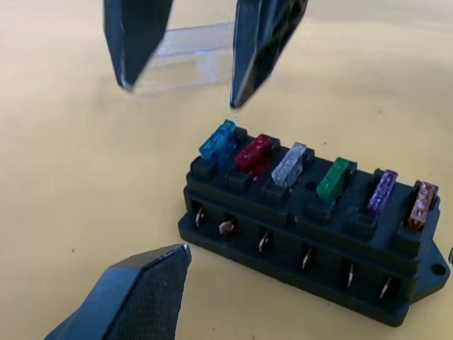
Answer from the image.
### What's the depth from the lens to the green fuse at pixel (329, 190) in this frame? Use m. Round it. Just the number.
0.13

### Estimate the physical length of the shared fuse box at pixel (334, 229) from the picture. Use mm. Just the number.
106

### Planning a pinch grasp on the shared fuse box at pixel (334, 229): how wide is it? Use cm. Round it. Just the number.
5

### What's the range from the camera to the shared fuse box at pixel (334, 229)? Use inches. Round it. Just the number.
5

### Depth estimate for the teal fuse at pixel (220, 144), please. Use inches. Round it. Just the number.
6

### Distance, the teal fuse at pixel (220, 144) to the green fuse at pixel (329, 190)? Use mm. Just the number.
48

